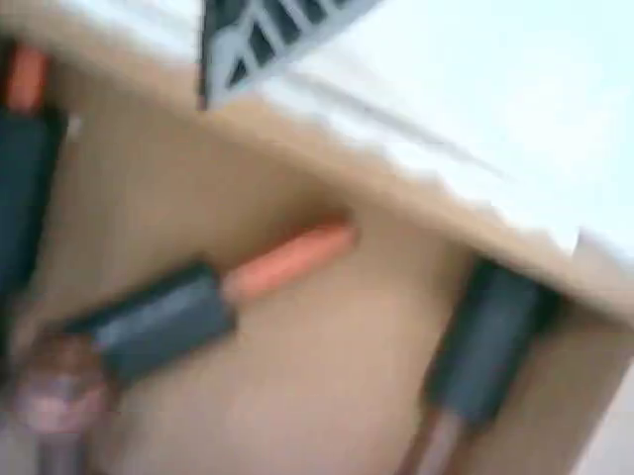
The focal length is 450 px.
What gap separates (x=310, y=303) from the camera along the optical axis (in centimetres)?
21.0

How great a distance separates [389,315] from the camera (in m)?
0.210

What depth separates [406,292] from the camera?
0.210 metres

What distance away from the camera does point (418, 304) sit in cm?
21.0

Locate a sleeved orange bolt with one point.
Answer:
(199,308)

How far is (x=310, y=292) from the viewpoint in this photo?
210 mm
